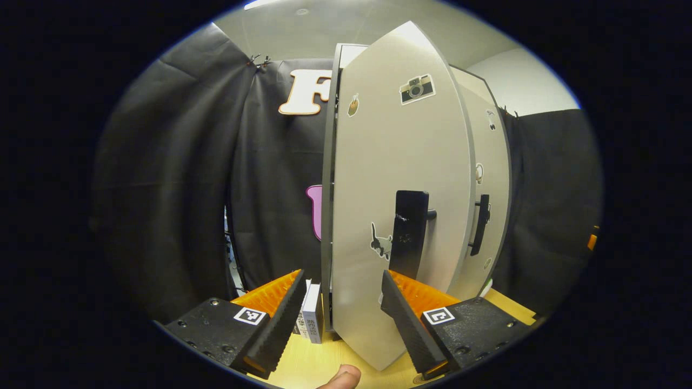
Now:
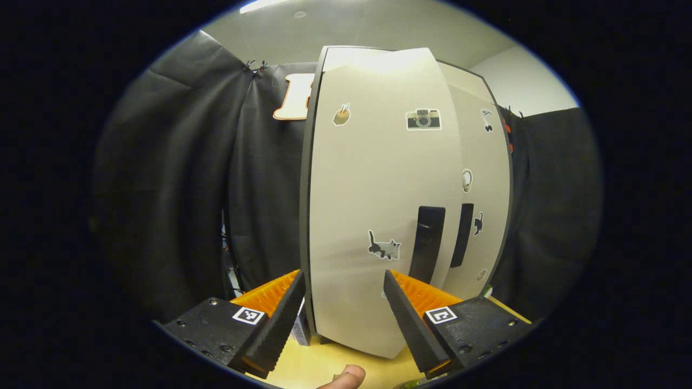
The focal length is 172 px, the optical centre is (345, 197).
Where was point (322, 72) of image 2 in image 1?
[340, 68]
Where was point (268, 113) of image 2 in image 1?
[272, 107]
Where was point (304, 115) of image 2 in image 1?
[312, 110]
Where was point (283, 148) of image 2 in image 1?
[288, 143]
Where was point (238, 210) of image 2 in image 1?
[242, 207]
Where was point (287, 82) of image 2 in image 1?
[292, 77]
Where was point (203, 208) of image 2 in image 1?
[206, 205]
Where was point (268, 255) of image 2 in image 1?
[272, 253]
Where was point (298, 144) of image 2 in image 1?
[305, 139]
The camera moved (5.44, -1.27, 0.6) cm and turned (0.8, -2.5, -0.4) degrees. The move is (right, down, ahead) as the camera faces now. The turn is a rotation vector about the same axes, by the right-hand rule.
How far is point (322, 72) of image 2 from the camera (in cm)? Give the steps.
In image 1: (340, 68)
Lens distortion: too large to triangulate
Depth ≈ 29.7 cm
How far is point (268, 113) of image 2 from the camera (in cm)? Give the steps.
In image 1: (272, 107)
Lens distortion: too large to triangulate
Depth ≈ 61.2 cm
